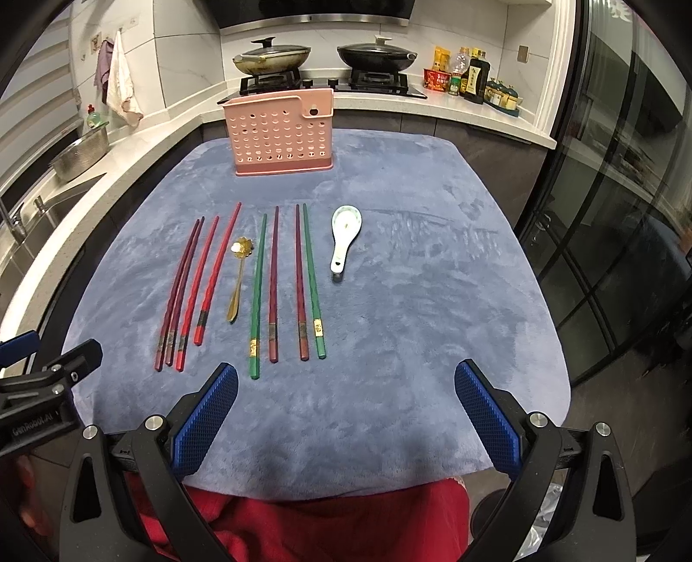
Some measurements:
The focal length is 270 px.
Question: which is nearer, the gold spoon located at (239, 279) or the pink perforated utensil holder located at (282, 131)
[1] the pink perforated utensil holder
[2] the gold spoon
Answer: [2]

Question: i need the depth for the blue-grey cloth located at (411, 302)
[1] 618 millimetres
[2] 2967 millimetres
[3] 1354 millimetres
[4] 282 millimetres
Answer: [4]

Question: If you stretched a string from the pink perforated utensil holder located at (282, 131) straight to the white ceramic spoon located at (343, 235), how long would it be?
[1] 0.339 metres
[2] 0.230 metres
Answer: [2]

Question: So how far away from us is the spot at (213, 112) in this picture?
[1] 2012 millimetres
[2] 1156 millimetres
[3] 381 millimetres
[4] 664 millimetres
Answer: [4]

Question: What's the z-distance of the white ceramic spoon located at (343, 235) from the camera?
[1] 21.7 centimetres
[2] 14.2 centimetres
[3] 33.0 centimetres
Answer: [3]

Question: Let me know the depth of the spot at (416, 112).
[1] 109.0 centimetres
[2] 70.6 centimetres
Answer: [2]

